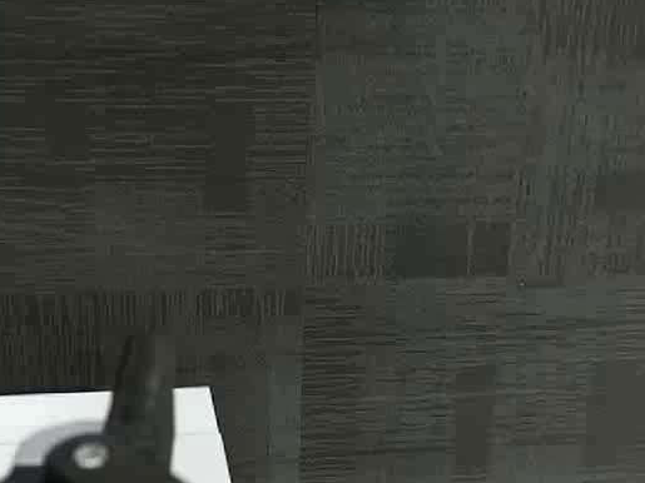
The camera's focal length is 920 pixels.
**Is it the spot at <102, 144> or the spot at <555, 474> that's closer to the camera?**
the spot at <102, 144>

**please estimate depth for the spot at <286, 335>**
1.44 meters

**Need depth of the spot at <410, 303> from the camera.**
1.47 meters

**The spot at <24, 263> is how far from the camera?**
1.32 meters

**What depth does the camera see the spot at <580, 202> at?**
1.49 meters

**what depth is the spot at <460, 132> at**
1.41 meters

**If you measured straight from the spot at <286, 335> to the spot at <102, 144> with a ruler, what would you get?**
0.41 meters

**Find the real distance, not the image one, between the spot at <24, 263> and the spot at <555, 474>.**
0.96 meters

